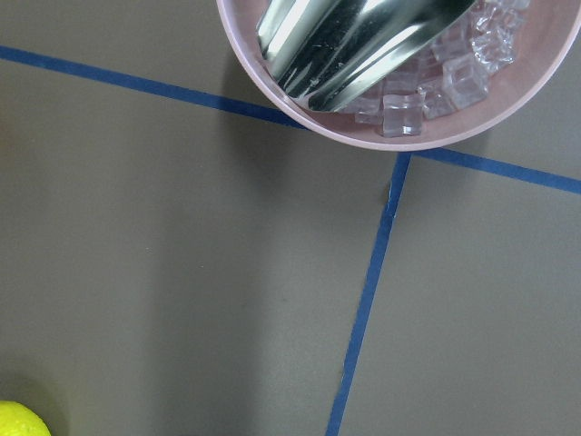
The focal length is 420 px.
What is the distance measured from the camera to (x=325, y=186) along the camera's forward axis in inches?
12.88

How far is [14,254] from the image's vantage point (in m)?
0.342

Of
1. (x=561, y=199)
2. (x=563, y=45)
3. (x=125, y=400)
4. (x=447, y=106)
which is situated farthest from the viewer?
(x=125, y=400)

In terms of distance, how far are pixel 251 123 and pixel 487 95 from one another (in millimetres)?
166

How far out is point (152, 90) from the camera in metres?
0.327

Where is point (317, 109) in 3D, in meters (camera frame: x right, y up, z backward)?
(0.016, 0.067, -0.262)

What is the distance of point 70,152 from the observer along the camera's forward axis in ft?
1.095

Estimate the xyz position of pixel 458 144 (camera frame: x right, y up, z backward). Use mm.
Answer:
(128, 55, -321)

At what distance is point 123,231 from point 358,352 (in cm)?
21.2

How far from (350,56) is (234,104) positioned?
0.352 feet

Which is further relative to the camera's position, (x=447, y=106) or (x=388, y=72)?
(x=447, y=106)

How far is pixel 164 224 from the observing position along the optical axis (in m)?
0.335

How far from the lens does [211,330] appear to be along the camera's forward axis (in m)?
0.341

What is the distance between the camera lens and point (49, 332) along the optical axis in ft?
1.137

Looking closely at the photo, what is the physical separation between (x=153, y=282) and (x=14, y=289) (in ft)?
0.383

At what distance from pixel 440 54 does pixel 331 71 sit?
7.2 centimetres

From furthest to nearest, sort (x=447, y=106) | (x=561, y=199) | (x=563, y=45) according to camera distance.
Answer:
(x=561, y=199)
(x=447, y=106)
(x=563, y=45)

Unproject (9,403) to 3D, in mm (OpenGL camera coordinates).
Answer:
(-227, -151, -336)

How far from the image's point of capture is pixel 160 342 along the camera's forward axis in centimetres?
34.3

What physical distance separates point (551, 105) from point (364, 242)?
6.84 inches

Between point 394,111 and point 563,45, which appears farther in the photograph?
point 394,111

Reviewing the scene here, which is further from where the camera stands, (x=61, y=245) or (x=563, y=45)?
(x=61, y=245)

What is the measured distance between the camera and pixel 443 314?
33.2 cm
